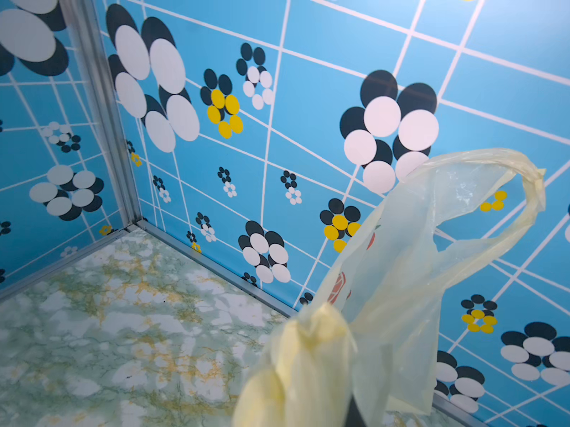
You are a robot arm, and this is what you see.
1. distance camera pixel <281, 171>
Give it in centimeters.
48.7
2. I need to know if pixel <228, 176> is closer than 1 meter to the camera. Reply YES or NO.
YES
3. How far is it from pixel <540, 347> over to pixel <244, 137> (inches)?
25.7
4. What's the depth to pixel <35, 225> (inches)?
25.6
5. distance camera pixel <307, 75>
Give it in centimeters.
37.8
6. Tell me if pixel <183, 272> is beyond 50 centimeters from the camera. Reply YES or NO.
YES
